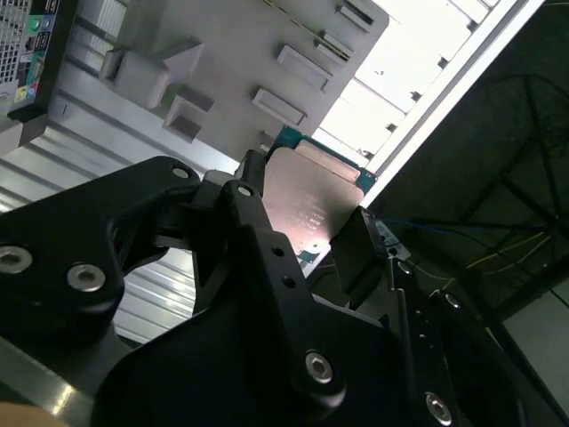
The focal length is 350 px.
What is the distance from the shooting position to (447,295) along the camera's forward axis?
112 mm

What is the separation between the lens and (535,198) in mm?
1315

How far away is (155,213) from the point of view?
9.6 centimetres

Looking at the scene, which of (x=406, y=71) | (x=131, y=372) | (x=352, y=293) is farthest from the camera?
(x=406, y=71)

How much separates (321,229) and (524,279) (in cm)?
176.5

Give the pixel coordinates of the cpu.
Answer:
[307,201]

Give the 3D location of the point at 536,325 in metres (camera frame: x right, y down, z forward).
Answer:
(0.847, 0.379, 1.163)

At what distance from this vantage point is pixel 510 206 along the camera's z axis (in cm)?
133.7

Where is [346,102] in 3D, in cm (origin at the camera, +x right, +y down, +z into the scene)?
(6.8, -11.7, 37.6)

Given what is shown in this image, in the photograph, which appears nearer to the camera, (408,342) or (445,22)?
(408,342)

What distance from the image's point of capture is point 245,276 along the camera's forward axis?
8.1 cm

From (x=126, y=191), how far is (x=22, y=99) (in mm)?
350

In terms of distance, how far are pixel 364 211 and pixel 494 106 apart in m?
1.25

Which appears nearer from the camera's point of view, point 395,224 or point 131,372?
point 131,372

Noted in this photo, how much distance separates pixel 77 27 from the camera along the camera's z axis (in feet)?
1.12

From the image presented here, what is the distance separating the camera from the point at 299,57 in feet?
1.10

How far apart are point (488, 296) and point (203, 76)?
1685 millimetres

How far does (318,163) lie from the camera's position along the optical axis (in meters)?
0.14
